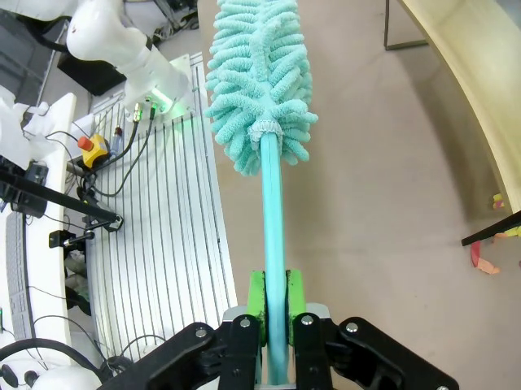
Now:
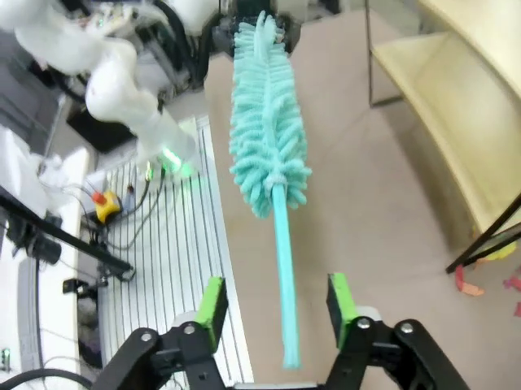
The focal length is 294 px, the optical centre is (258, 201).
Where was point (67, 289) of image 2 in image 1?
[53, 243]
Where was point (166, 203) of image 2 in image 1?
[156, 146]
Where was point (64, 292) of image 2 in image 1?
[50, 246]
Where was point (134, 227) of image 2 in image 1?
[122, 172]
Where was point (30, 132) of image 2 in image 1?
[23, 80]
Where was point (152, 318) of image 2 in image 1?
[141, 272]
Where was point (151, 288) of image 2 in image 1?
[139, 238]
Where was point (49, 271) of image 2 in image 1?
[35, 225]
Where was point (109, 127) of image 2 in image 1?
[100, 68]
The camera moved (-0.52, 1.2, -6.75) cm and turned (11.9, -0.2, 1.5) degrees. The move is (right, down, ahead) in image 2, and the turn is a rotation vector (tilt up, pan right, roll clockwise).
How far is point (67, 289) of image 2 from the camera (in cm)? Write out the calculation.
Match in image 1: (53, 243)
Lens distortion: too large to triangulate
Depth ~ 68.8 cm
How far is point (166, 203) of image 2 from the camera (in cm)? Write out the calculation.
Match in image 1: (156, 146)
Lens distortion: too large to triangulate
Depth ~ 85.5 cm
